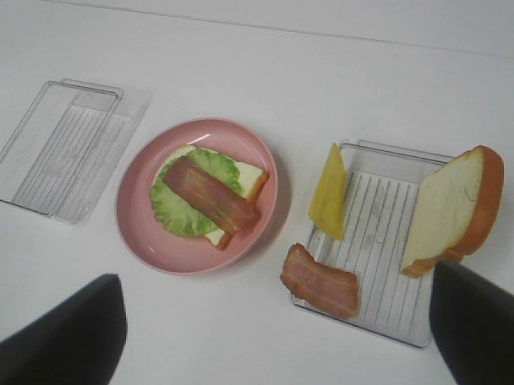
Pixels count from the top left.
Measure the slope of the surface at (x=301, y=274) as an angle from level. 77 deg.
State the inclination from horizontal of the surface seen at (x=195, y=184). 2 deg.
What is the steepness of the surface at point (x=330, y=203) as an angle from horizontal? 75 deg.
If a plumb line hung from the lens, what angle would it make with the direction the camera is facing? 28 deg.
